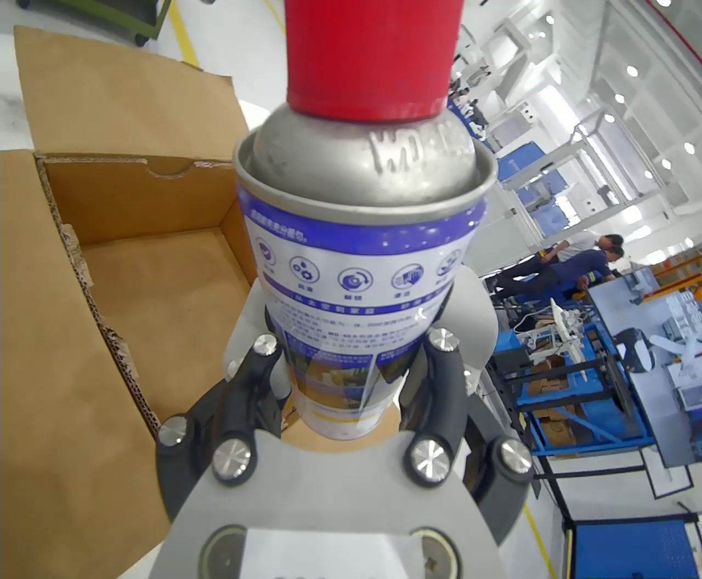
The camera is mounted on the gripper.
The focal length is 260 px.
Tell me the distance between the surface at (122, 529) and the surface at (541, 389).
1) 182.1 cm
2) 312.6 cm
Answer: 2) 312.6 cm
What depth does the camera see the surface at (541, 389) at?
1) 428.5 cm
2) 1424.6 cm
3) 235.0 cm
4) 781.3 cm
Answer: 3) 235.0 cm
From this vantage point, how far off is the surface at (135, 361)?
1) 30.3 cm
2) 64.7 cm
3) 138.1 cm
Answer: 1) 30.3 cm
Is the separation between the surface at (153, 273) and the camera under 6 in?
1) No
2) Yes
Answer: 1) No
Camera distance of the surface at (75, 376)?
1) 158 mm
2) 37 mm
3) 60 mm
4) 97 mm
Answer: 1) 158 mm
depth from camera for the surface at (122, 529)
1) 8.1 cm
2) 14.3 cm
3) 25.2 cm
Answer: 2) 14.3 cm
